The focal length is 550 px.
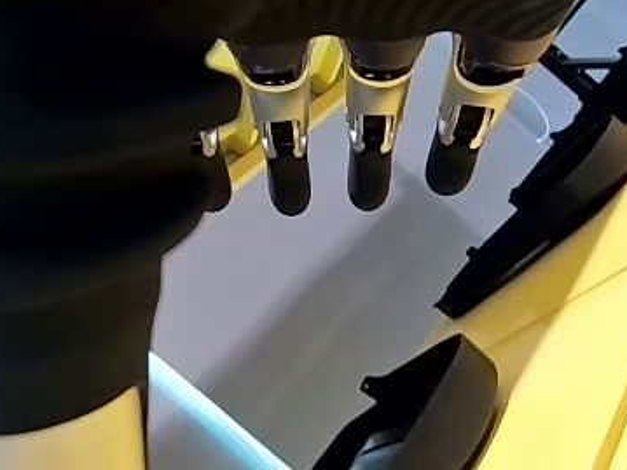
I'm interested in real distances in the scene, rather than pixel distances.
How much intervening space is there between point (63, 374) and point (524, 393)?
12.44 inches

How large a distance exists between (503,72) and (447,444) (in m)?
0.227

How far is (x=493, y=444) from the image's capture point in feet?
0.986

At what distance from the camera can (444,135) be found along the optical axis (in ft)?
0.517

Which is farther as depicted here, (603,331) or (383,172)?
(603,331)

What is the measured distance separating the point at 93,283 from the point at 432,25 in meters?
0.064

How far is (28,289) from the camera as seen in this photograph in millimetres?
52

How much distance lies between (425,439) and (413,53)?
0.215m

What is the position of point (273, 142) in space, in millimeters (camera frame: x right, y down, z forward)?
(-12, -28, 174)

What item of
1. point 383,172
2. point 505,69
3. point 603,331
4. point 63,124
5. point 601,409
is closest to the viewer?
point 63,124

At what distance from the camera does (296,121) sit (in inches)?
6.61

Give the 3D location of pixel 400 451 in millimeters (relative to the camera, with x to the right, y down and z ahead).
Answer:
(47, 118, 287)

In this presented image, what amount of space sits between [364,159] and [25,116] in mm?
143

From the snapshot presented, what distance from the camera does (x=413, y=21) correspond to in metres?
0.087

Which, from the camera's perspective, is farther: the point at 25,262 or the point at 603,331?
the point at 603,331

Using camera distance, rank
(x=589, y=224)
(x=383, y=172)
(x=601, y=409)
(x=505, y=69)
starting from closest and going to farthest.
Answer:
(x=505, y=69) → (x=383, y=172) → (x=601, y=409) → (x=589, y=224)

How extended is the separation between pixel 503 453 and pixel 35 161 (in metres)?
0.288

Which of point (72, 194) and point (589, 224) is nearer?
point (72, 194)

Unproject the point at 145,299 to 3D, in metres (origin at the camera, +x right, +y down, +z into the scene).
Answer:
(-0.018, 0.007, 0.061)

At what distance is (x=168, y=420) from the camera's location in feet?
3.253

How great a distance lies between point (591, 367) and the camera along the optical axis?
0.273 m

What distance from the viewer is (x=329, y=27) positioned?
0.089 meters

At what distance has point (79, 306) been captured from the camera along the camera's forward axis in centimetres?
5.6
